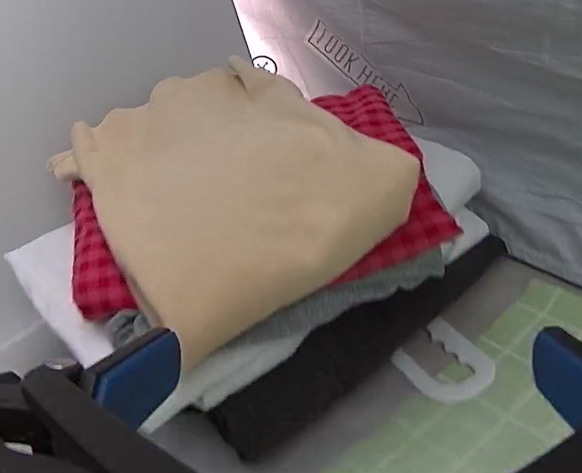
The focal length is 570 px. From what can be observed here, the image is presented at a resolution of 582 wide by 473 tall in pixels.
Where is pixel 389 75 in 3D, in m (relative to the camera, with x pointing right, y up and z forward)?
(0.085, 0.141, 0.480)

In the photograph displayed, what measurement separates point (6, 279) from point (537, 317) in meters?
0.494

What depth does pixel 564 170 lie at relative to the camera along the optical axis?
386 millimetres

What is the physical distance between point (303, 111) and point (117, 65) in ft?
0.754

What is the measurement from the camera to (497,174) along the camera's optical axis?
446 mm

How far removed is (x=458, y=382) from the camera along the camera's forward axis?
1.286 ft

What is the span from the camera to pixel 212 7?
1.856ft

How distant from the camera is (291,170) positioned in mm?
363

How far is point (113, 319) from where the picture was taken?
342 millimetres

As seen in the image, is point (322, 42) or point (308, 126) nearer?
point (308, 126)

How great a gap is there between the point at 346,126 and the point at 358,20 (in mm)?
127

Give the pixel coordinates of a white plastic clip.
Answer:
(448,368)

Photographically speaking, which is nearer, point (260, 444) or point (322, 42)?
point (260, 444)

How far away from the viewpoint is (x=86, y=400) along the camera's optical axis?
81 mm

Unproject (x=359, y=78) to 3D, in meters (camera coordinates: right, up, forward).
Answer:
(0.063, 0.147, 0.515)

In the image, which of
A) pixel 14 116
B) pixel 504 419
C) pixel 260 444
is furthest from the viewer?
pixel 14 116

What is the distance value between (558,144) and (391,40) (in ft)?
0.539

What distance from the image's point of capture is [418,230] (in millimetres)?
366
